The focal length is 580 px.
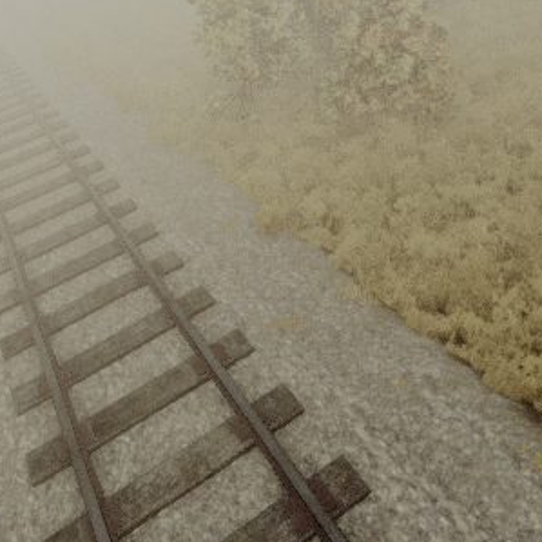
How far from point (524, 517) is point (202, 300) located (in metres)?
4.20

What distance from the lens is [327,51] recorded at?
12462 millimetres

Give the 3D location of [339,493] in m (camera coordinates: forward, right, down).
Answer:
(5.18, 0.59, 1.81)

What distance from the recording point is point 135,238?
8.95 meters

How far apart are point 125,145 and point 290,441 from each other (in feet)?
27.8

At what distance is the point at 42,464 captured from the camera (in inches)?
243

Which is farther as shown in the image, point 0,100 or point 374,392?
point 0,100

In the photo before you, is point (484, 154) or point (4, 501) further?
point (484, 154)

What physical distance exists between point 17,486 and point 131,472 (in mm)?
1168

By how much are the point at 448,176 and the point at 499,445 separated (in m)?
4.80

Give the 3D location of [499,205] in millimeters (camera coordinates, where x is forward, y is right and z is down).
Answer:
(8177, 3291, -972)

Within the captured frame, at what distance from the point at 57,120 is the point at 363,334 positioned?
10590 mm

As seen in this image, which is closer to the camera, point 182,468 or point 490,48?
point 182,468

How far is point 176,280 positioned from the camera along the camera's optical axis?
26.3 ft

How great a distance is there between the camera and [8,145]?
521 inches

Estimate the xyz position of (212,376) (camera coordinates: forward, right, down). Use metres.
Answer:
(6.47, -0.61, 1.07)

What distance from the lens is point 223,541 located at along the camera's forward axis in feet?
16.9

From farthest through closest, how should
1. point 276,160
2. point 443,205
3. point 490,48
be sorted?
point 490,48 → point 276,160 → point 443,205

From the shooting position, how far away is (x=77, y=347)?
24.5 feet

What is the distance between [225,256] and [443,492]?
4.41m

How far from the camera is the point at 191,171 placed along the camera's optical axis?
35.4 feet

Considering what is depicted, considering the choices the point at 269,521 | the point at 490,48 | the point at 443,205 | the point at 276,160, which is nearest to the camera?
the point at 269,521

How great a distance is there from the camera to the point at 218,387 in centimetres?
634
